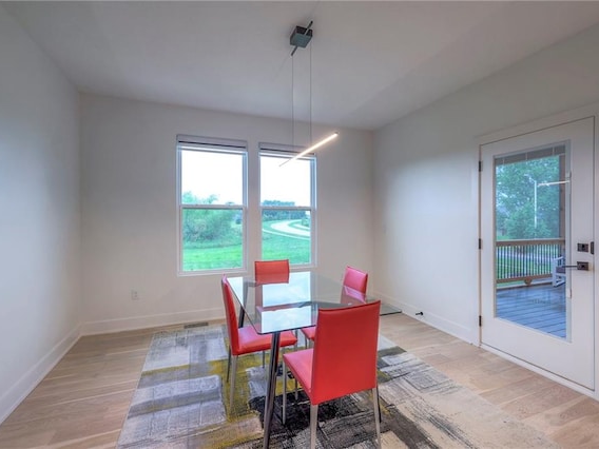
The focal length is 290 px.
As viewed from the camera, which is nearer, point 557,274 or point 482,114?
point 557,274

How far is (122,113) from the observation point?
3.58m

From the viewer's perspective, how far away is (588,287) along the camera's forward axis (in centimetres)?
208

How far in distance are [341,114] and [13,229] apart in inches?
141

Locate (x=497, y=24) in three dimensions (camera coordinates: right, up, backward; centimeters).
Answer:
(148, 149, -208)

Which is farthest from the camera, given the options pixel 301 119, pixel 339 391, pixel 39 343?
pixel 301 119

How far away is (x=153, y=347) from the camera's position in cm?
309

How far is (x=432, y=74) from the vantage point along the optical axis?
2.83 meters

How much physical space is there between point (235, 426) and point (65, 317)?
233 centimetres

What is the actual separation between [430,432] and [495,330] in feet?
5.05

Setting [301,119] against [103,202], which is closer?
[103,202]

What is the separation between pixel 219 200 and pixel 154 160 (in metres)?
0.92

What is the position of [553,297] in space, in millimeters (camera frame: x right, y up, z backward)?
(2160, -623, -2341)

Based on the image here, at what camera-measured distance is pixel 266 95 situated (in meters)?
3.41

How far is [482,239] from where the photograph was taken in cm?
290

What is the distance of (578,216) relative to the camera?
2.13 metres

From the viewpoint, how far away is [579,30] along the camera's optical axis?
209 centimetres

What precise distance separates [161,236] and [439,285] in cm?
351

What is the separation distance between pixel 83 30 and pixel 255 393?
3.09m

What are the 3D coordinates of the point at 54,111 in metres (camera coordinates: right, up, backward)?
(-2.29, 1.07, -2.84)

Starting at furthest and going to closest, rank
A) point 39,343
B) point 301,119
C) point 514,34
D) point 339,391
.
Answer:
point 301,119 → point 39,343 → point 514,34 → point 339,391

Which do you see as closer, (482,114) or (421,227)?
(482,114)

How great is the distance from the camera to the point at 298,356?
1815 millimetres
